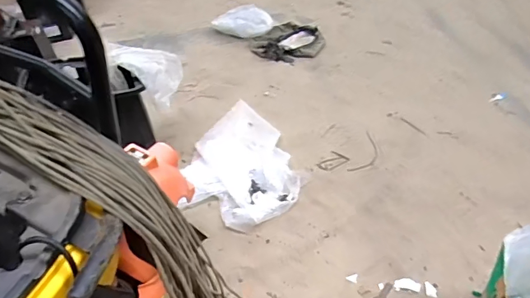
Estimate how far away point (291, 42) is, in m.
1.889
